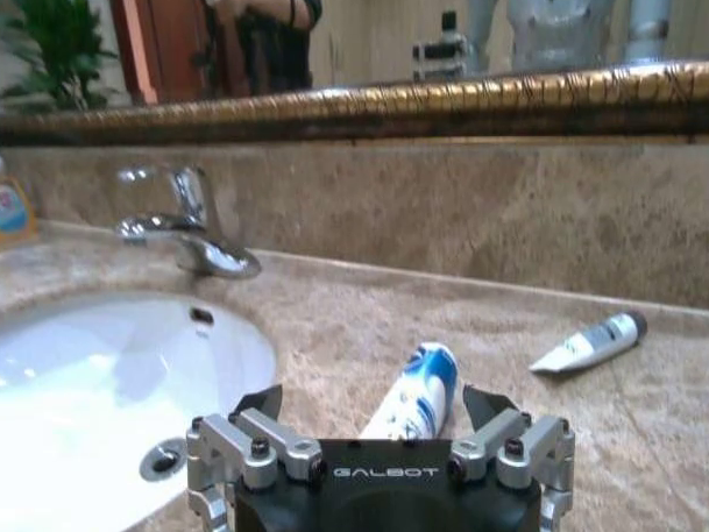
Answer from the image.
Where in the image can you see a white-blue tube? [418, 389]
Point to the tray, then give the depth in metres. no tray in this image
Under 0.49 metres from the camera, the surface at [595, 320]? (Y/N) Y
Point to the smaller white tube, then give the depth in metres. [589, 342], 0.318 metres
